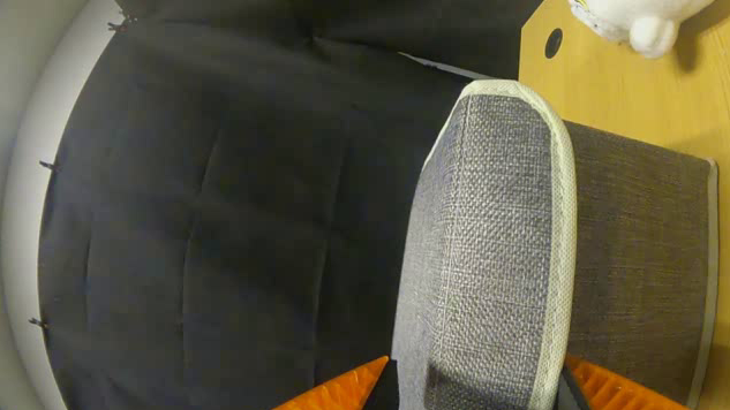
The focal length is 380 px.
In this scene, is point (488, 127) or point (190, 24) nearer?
point (488, 127)

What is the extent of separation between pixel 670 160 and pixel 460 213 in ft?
0.454

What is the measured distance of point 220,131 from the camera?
1016mm

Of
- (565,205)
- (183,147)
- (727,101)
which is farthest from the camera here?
(183,147)

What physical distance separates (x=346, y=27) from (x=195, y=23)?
1.747 feet

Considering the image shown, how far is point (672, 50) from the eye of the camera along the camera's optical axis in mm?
213

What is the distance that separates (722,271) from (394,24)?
0.913m

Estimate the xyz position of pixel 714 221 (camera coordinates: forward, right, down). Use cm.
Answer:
(15.5, 20.6, 1.2)

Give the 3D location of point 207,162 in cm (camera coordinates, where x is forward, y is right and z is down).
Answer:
(100.5, -45.6, -13.2)

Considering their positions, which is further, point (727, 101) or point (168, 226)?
point (168, 226)

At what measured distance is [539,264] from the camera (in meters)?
0.109

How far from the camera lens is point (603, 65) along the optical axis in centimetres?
33.4

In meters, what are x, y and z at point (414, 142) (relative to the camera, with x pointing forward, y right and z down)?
(0.986, 0.127, -0.191)

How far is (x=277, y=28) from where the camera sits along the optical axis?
97.2 centimetres

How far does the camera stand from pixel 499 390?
10.7 cm

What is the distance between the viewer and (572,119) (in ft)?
1.312

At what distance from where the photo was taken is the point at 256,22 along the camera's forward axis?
3.156ft

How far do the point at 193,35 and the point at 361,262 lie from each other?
0.972 metres

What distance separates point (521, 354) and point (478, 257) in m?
0.041

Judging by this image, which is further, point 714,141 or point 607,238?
point 714,141

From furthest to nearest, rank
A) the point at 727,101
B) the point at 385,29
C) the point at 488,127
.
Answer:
1. the point at 385,29
2. the point at 727,101
3. the point at 488,127

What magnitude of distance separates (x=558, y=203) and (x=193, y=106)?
114.6 centimetres

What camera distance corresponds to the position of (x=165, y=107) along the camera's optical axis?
40.74 inches
